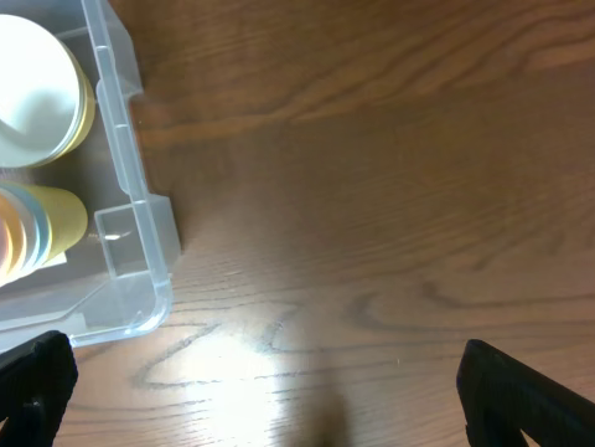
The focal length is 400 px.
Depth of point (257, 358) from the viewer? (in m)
I'd estimate 0.414 m.

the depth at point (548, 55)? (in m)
0.396 m or so.

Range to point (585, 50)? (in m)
Estimated at 0.398 m.

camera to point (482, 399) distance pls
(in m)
The depth is 0.088 m.

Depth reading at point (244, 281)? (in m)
It's roughly 0.404 m from the lens.

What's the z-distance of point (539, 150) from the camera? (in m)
Approximately 0.407 m.

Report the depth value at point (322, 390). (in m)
It's 0.422 m away.

